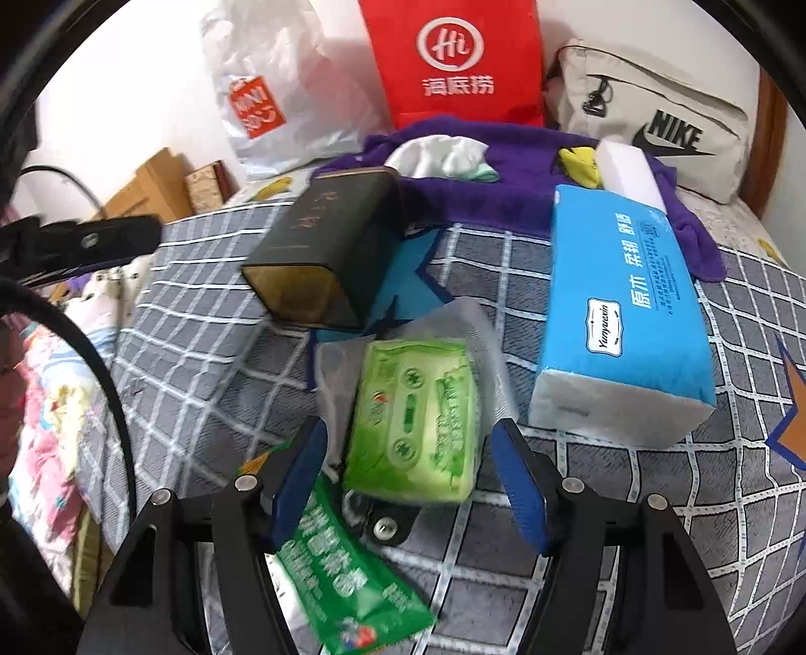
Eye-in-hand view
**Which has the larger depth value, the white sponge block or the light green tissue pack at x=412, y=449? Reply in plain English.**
Measured from the camera, the farther of the white sponge block and the light green tissue pack at x=412, y=449 is the white sponge block.

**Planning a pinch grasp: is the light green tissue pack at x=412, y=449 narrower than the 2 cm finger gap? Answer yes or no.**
No

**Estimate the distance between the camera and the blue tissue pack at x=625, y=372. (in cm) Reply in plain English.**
The range from the camera to the blue tissue pack at x=625, y=372 is 9.5 cm.

